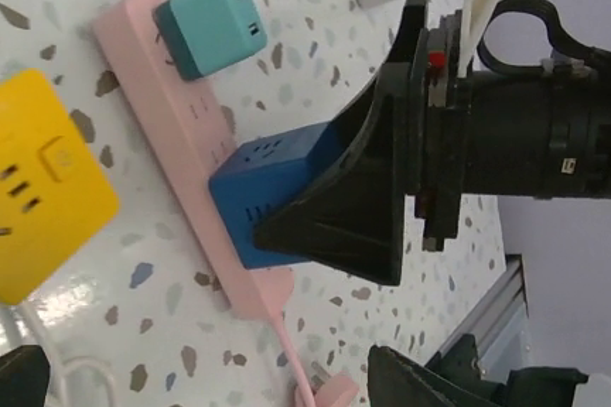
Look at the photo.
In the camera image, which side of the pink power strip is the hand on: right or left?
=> Right.
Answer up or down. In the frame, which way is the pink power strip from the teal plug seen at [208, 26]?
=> Down.
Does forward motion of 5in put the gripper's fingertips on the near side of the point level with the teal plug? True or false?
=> True.
